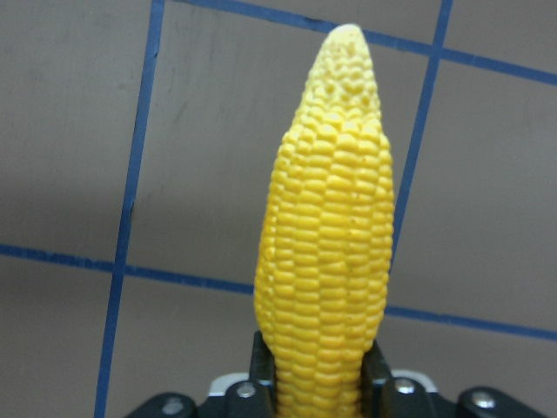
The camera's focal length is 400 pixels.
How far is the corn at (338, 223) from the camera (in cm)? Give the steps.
Physical size ~ 4.0 cm
Edge pixels: (265, 215), (392, 229)
Size in pixels = sqrt((392 - 265)**2 + (229 - 215)**2) = 128 px
Depth = focal length * physical size / size in pixels = 400 * 4.0 / 128 = 12.5 cm
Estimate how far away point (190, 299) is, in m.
0.36
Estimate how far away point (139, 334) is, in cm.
36.5
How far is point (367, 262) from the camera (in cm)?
12.3
